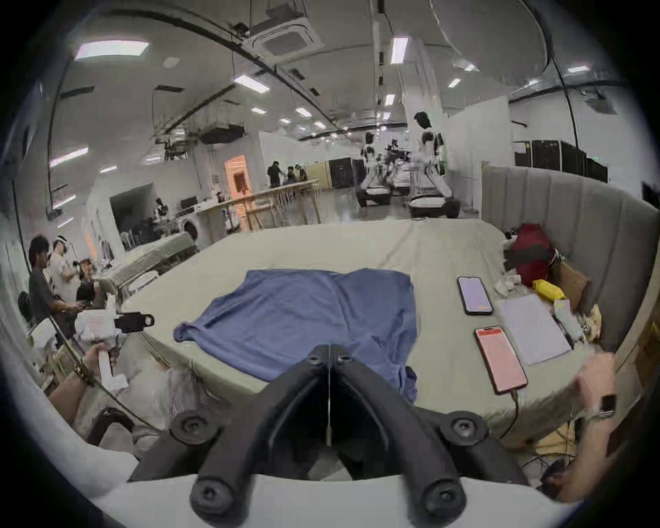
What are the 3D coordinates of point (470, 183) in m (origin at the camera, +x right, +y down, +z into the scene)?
(2.356, -1.364, 2.539)

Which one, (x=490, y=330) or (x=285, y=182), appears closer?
(x=490, y=330)

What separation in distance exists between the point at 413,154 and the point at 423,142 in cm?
26.1

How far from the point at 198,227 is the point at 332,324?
2.998 m

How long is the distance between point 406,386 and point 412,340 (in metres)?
0.112

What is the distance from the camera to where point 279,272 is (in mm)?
728

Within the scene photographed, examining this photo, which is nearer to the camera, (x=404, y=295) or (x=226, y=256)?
(x=404, y=295)

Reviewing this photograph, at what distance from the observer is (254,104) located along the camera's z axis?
6.183m

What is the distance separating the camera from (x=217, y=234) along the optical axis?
9.249 ft

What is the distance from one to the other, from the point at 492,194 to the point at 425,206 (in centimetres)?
156.4

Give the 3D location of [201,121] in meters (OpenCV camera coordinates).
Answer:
(-5.042, -5.603, 5.171)

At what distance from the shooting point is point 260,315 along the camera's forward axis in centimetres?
50.5

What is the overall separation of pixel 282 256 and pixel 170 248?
1.749 meters

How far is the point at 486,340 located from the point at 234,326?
614 millimetres

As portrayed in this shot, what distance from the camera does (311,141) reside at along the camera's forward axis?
7.273 meters

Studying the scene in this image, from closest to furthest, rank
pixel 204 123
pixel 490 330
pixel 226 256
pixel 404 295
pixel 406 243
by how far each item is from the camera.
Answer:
pixel 490 330
pixel 404 295
pixel 406 243
pixel 226 256
pixel 204 123

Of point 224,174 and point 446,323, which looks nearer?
point 446,323

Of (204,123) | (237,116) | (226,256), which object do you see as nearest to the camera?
(226,256)

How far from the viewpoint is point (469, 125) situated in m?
2.022

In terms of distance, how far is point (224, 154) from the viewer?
6452 mm

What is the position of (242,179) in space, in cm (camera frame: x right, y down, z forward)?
(-353.9, -344.9, 693.2)

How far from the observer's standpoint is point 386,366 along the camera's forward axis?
305mm

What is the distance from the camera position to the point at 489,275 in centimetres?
48.9
